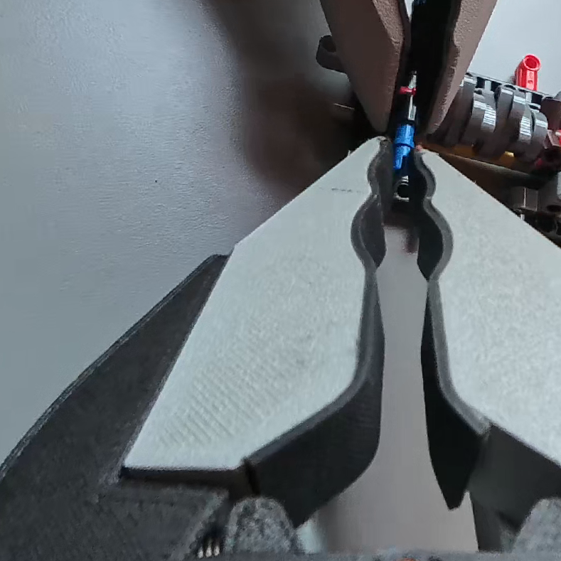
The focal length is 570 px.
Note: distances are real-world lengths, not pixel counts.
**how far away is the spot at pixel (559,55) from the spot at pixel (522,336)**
About 17.5 cm, straight-line.

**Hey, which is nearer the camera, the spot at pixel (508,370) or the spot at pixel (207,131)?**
The spot at pixel (508,370), by the look of it.

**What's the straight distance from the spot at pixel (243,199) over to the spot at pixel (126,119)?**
Around 4.1 cm, point to point.

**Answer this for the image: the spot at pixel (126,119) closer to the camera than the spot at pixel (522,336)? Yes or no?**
No

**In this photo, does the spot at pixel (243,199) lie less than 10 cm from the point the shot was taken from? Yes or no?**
No

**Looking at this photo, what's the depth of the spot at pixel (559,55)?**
20.1 cm, roughly.

